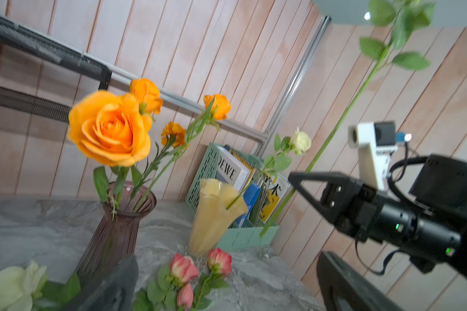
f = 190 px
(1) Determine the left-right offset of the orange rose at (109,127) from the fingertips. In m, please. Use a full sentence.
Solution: The off-center distance of the orange rose at (109,127) from the gripper centerline is 0.119 meters left.
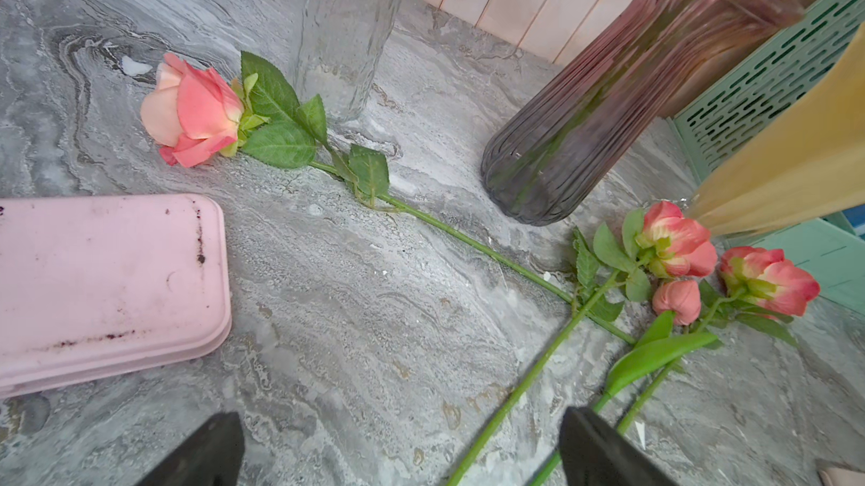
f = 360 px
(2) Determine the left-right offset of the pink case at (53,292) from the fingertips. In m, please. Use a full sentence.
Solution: The off-center distance of the pink case at (53,292) from the gripper centerline is 0.166 meters left.
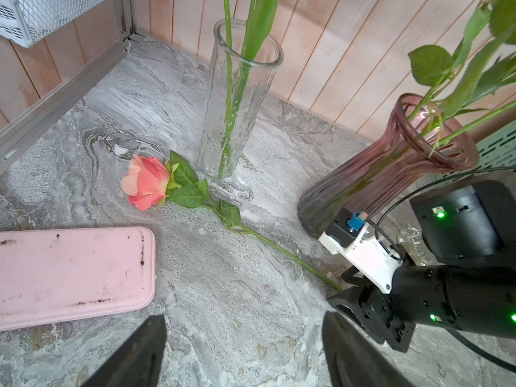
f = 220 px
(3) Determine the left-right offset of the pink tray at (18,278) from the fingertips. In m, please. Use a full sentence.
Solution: The off-center distance of the pink tray at (18,278) from the gripper centerline is 0.224 meters left.
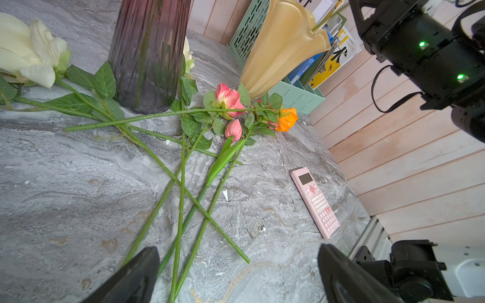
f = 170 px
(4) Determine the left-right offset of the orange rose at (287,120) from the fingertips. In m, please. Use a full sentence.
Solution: The off-center distance of the orange rose at (287,120) from the gripper centerline is 0.136 meters right.
